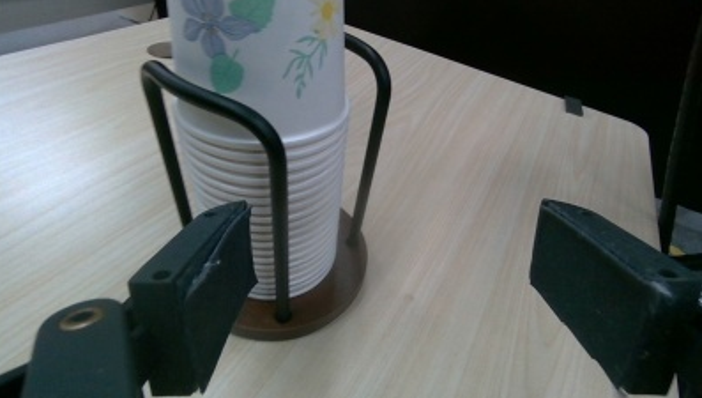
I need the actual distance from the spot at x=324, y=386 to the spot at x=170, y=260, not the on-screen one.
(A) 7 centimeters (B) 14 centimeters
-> (B)
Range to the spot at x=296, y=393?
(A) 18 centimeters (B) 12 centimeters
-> (A)
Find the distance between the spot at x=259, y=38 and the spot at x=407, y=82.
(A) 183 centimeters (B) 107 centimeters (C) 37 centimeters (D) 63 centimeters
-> (C)
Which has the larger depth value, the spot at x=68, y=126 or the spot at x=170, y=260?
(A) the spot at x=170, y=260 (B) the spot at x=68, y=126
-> (B)
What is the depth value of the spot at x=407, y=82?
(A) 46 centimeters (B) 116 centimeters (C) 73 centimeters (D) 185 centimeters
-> (A)
